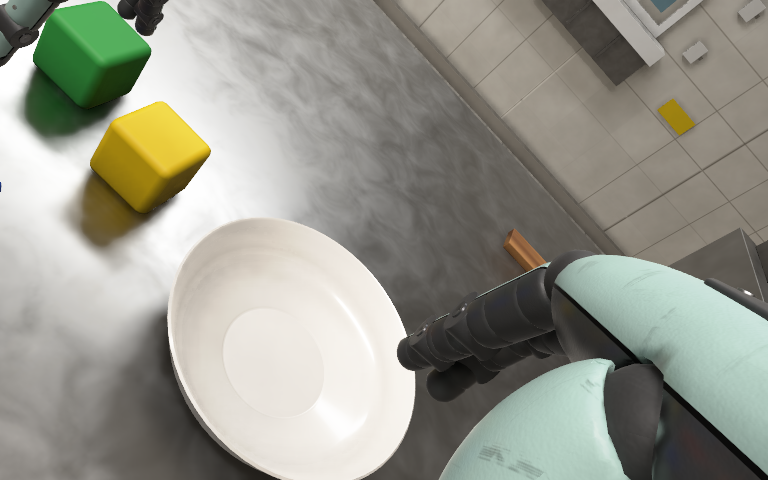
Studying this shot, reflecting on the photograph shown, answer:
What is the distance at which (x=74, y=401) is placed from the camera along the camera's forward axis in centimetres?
39.6

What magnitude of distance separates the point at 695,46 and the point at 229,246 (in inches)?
127.97

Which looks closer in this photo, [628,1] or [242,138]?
[242,138]

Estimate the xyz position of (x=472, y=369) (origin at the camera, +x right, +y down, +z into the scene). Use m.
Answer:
(0.027, 0.040, 0.177)

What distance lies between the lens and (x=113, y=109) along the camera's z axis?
21.83 inches

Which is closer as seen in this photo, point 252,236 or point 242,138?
point 252,236

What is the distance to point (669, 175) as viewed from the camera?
11.188 ft

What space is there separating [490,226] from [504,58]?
277.0 centimetres

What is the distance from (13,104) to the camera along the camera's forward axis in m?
0.487

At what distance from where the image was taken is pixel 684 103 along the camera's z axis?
319.8cm

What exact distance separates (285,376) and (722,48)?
3.314 m

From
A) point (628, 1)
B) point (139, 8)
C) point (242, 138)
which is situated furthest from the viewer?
point (628, 1)

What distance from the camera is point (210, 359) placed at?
1.529 ft

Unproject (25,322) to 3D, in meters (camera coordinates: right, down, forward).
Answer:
(-0.251, 0.058, 0.402)

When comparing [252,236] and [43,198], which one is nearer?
[43,198]

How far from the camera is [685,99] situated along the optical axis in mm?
3187

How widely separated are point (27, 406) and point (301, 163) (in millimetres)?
404

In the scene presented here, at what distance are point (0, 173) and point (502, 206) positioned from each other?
2.452ft

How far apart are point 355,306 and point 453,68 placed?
3190 mm

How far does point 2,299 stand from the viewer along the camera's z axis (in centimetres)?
40.0

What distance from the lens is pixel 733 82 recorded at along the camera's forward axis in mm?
3066

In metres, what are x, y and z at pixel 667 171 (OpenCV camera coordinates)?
(1.680, -0.406, 3.403)

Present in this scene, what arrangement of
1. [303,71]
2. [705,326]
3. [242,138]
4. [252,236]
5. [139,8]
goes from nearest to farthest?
[705,326] < [139,8] < [252,236] < [242,138] < [303,71]
